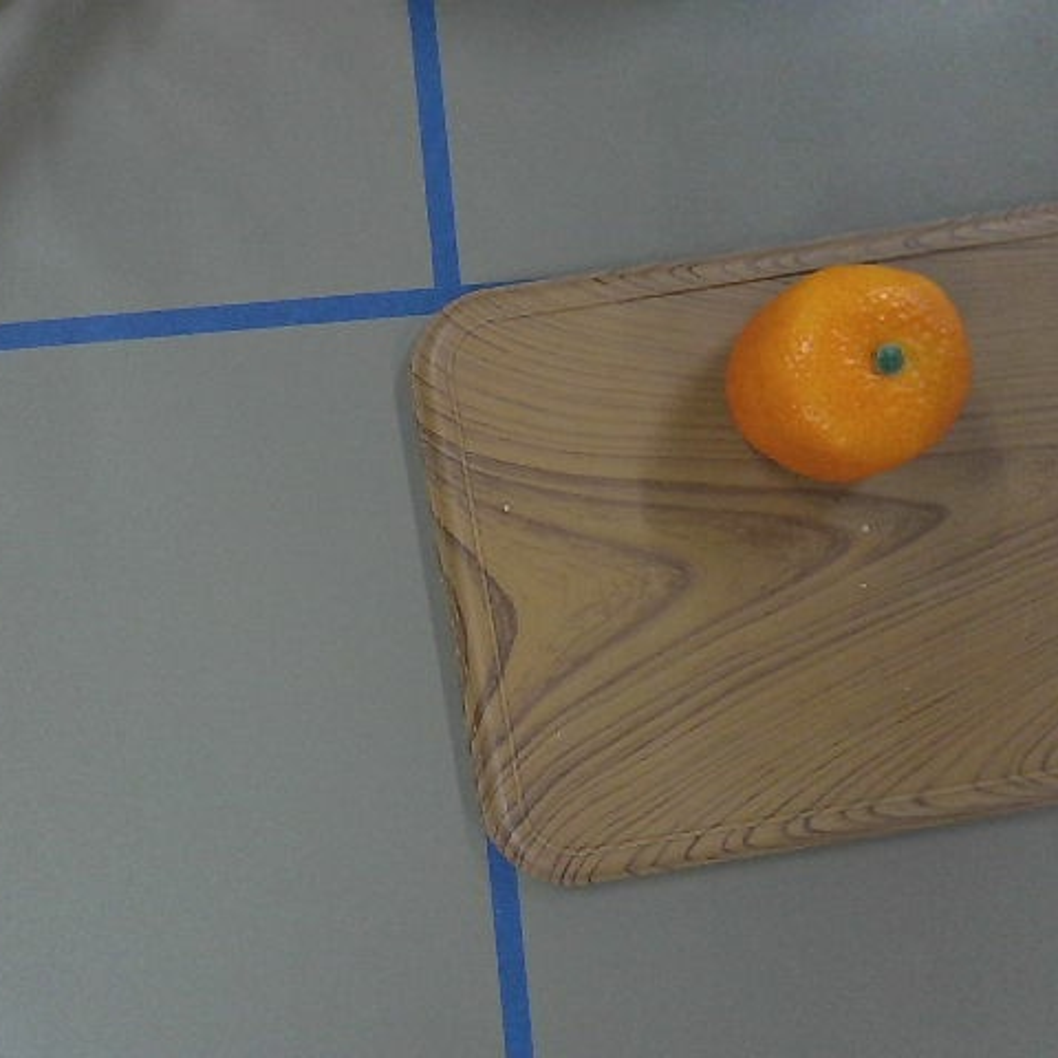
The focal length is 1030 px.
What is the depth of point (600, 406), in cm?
37.4
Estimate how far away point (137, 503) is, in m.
0.38
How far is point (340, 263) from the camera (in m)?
0.39
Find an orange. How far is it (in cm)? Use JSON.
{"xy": [851, 371], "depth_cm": 32.4}
